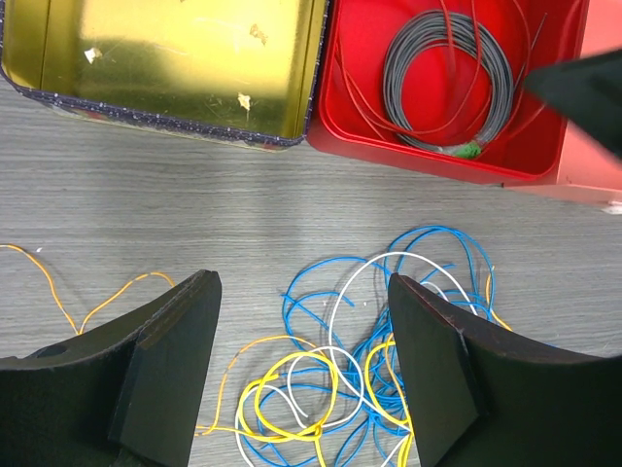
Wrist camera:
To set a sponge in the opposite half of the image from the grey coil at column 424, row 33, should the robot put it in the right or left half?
left

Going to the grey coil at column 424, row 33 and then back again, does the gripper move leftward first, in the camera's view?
no

